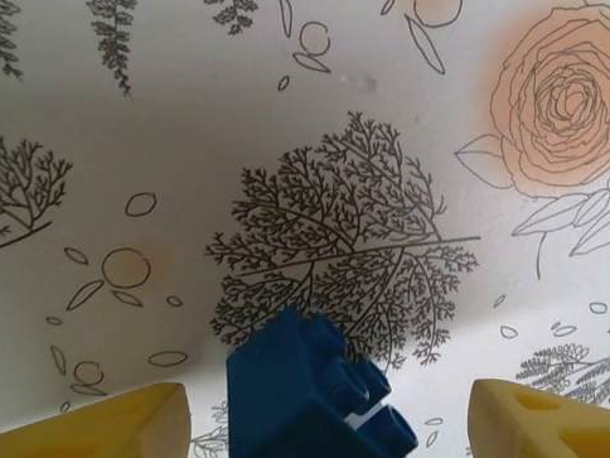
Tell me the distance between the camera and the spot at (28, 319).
The camera sees the spot at (28, 319) at a depth of 0.100m.

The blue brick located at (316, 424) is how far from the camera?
The photo places the blue brick located at (316, 424) at a depth of 0.080m.

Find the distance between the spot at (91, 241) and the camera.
The camera sees the spot at (91, 241) at a depth of 0.096m.

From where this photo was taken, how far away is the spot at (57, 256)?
The z-distance from the camera to the spot at (57, 256) is 0.096m.

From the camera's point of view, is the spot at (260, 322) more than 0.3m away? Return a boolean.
False

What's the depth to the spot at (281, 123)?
The camera is separated from the spot at (281, 123) by 0.094m.

